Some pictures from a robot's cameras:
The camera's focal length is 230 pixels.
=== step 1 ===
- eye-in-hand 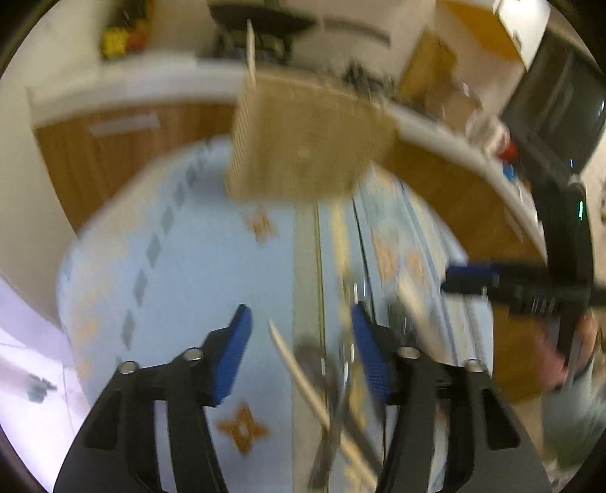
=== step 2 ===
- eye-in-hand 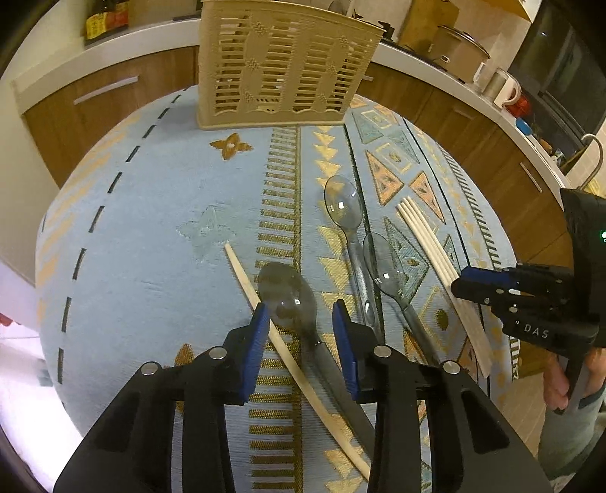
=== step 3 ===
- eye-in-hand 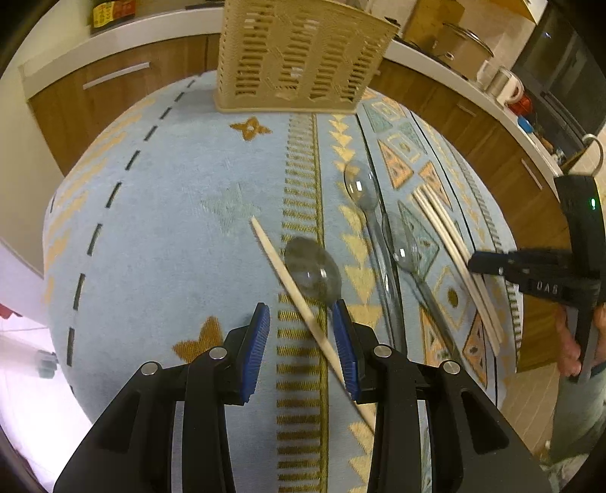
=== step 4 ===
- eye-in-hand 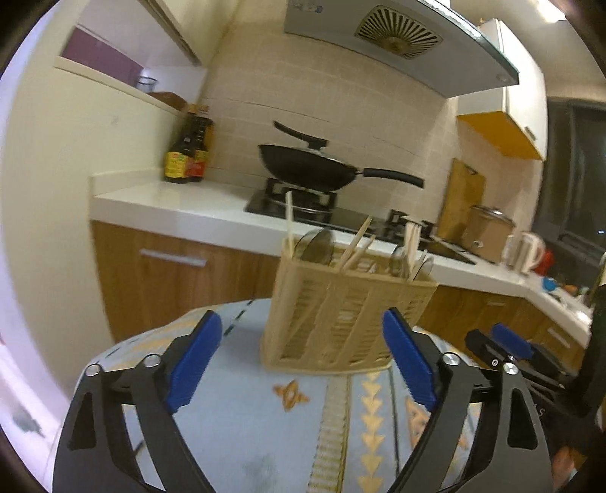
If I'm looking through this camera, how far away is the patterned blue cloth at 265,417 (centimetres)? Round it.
19
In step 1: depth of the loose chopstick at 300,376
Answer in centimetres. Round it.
18
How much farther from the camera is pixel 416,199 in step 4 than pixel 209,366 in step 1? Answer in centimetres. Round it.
99
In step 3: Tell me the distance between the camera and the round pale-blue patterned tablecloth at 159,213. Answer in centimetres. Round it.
15
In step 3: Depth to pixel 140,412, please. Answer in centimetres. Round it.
4
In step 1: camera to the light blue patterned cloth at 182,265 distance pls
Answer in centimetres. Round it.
20
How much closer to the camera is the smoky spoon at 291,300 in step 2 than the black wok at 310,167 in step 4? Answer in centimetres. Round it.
42
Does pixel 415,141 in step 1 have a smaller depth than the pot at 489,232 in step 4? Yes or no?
Yes
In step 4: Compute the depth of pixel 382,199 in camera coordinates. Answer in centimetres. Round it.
104
